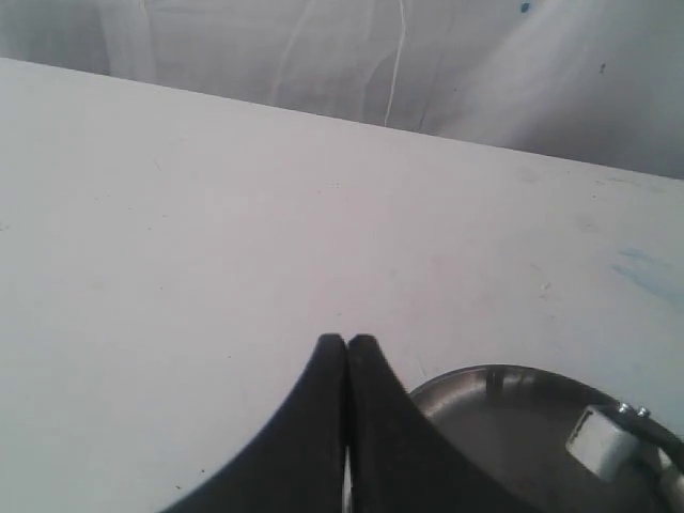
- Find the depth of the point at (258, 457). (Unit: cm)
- 7 centimetres
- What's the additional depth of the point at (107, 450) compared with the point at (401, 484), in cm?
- 26 centimetres
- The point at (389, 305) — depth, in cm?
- 46 centimetres
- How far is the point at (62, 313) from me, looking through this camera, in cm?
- 39 centimetres
